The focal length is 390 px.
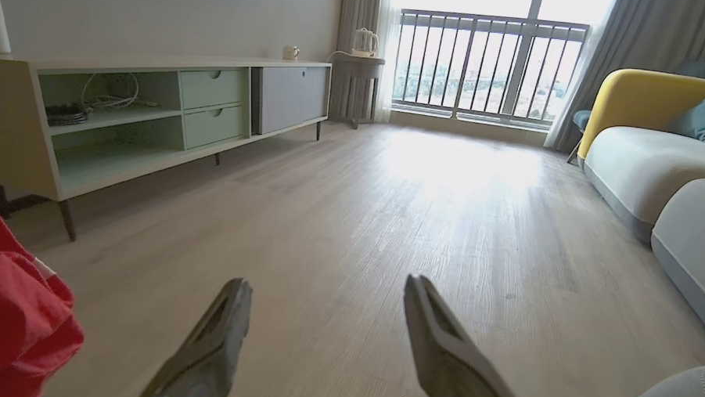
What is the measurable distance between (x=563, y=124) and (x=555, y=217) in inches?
73.71

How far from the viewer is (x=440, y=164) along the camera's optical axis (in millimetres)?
2459

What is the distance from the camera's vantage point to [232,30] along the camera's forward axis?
2183 millimetres

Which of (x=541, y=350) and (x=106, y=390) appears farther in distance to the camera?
(x=541, y=350)

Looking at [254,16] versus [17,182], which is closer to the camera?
[17,182]

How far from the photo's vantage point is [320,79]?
2.474m

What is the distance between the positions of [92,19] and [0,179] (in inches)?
27.58

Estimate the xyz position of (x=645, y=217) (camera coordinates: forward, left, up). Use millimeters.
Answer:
(1524, -1104, -74)

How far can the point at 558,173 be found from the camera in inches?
98.12

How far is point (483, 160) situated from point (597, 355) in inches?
73.10

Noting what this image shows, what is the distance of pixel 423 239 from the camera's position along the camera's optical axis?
140.2 centimetres

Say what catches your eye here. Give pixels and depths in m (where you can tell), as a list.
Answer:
- balcony window [488,62]
- low TV cabinet [138,116]: 1.252 m

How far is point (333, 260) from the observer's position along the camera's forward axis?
1.187m

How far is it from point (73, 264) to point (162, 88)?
71.5cm

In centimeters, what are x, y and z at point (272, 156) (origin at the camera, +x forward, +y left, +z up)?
(224.0, 46.5, 24.2)

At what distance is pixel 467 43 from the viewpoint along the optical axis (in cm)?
365.5

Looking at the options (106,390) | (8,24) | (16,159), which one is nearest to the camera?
(106,390)

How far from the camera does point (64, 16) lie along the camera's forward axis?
4.288 ft
